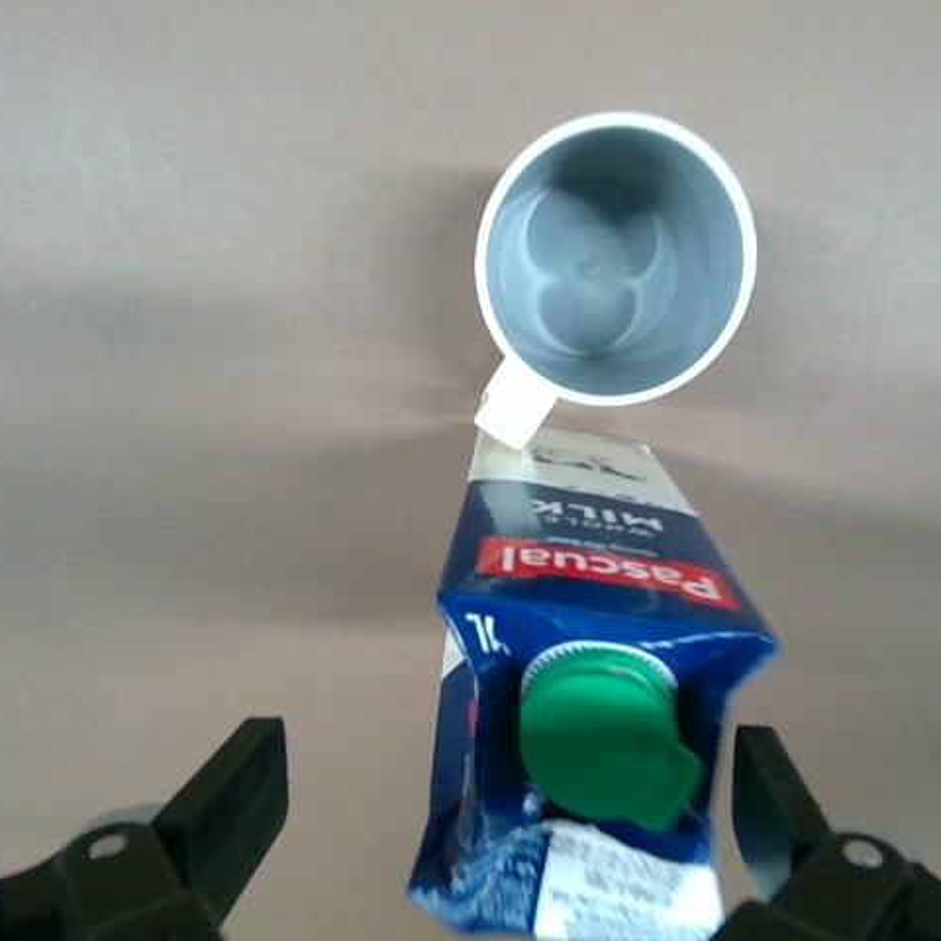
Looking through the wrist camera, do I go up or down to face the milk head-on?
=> To point straight at the milk, the robot's hand shifts in its camera picture up.
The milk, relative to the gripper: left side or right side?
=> With the gripper as reference, the milk sits to the right.
